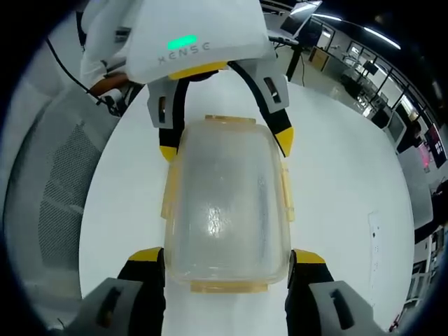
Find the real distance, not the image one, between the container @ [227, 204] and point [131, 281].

I get 11.8 cm.

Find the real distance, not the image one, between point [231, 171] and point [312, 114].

I get 32.2 cm.

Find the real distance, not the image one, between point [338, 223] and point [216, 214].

I get 22.0 cm.

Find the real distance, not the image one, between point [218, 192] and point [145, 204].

I get 11.2 cm.

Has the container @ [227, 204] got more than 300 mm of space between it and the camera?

No

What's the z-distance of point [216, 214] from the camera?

About 14.9 cm from the camera.

